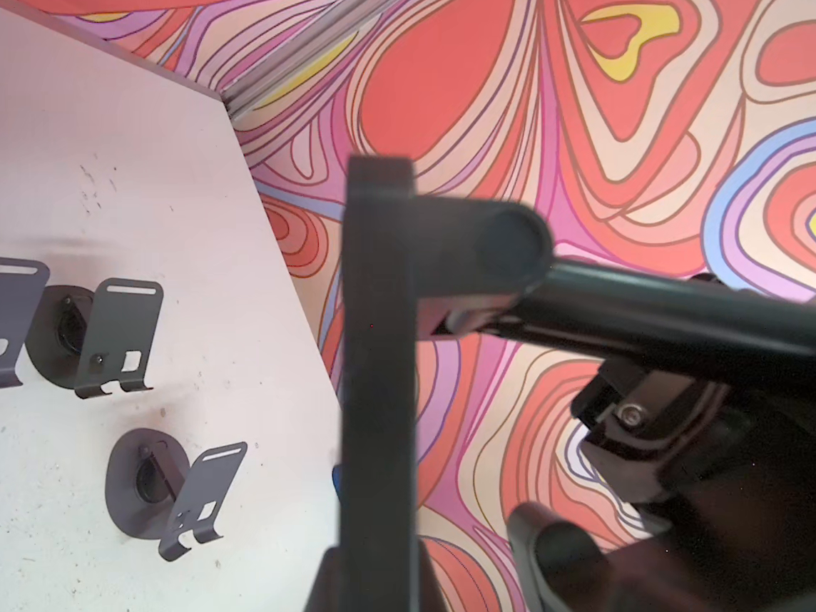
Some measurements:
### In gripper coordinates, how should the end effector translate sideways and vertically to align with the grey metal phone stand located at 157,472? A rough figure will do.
6 in left / 8 in down

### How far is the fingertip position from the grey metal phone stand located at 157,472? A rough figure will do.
14 in

